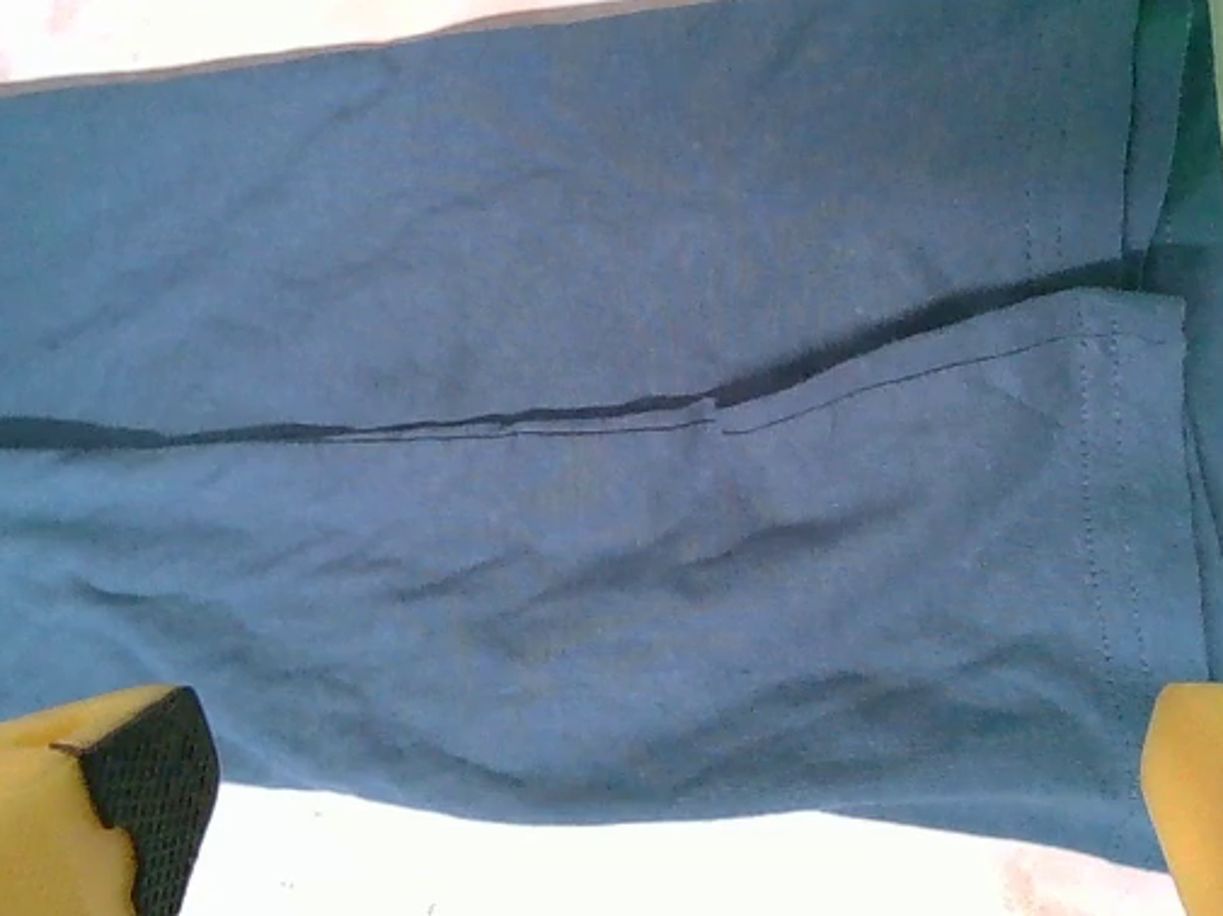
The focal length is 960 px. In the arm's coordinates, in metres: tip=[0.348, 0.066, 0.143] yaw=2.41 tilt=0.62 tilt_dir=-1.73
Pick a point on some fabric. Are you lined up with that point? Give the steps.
Fabric: at (664, 413)
Going straight down, the gripper lands at: (883, 565)
Error right in the picture ≈ -0.053 m
Error up in the picture ≈ 0.035 m
Picture right, in the arm's axes = (cos(yaw), sin(yaw)) = (cos(2.41), sin(2.41)) = (-0.744, 0.668)
Picture up, in the arm's axes = (-sin(yaw), cos(yaw)) = (-0.668, -0.744)
Move = error right × picture right + error up × picture up = -0.053 × (-0.744, 0.668) + 0.035 × (-0.668, -0.744) = (0.016, -0.061) m
Goal = tip + move = (0.348, 0.066) + (0.016, -0.061) = (0.364, 0.005) m
Distance to move = √(0.016² + (-0.061)²) = 0.063 m
Lined up (within 0.02 m)? 0.063 ≥ 0.02, so no
